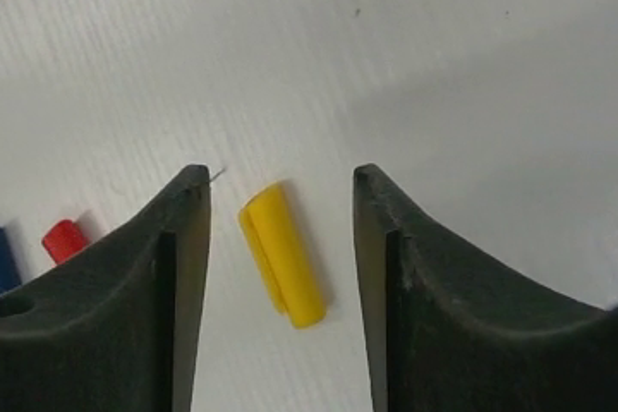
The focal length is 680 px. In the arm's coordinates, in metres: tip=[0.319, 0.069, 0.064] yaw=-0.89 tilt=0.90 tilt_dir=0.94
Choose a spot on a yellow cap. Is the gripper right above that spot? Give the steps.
Yellow cap: at (268, 227)
Spot straight below the gripper: (336, 156)
Gap right in the image ≈ -0.019 m
Gap up in the image ≈ -0.020 m
Image right, in the arm's axes = (cos(yaw), sin(yaw)) = (cos(-0.89), sin(-0.89)) = (0.629, -0.777)
Image up, in the arm's axes = (-sin(yaw), cos(yaw)) = (0.777, 0.629)
Move = gap right · image right + gap up · image up = -0.019 · (0.629, -0.777) + (-0.020) · (0.777, 0.629) = (-0.027, 0.002) m
Goal = tip + move = (0.319, 0.069) + (-0.027, 0.002) = (0.292, 0.071) m
Length of the move = √((-0.027)² + 0.002²) = 0.027 m
Lined up (within 0.02 m)? 0.027 ≥ 0.02, so no
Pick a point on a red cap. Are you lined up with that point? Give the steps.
Red cap: at (62, 241)
Spot straight below the gripper: (336, 156)
Gap right in the image ≈ -0.089 m
Gap up in the image ≈ -0.029 m
Image right, in the arm's axes = (cos(yaw), sin(yaw)) = (cos(-0.89), sin(-0.89)) = (0.629, -0.777)
Image up, in the arm's axes = (-sin(yaw), cos(yaw)) = (0.777, 0.629)
Move = gap right · image right + gap up · image up = -0.089 · (0.629, -0.777) + (-0.029) · (0.777, 0.629) = (-0.079, 0.051) m
Goal = tip + move = (0.319, 0.069) + (-0.079, 0.051) = (0.240, 0.120) m
Length of the move = √((-0.079)² + 0.051²) = 0.094 m
Lined up (within 0.02 m)? 0.094 ≥ 0.02, so no
